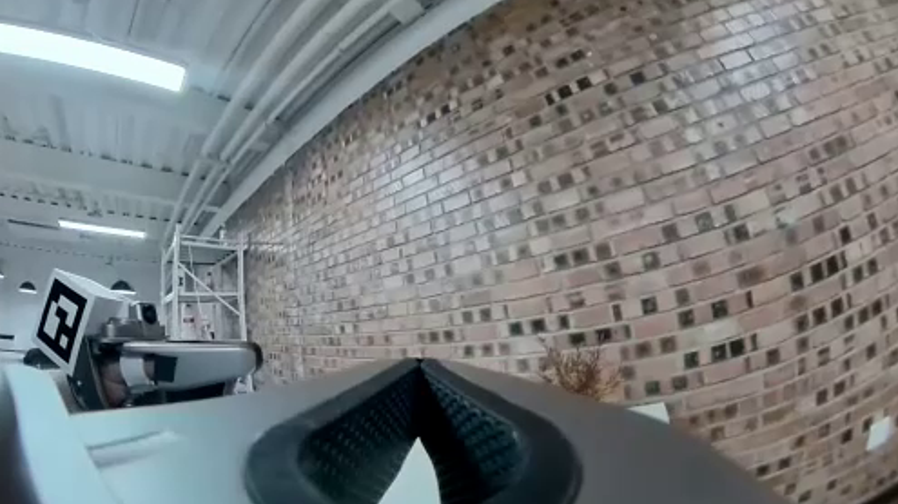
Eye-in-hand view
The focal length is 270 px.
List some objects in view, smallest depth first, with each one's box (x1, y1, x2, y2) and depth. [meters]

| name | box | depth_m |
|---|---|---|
| dried brown plant | [539, 341, 624, 401] | 0.537 |
| white metal scaffold | [160, 227, 249, 341] | 2.440 |

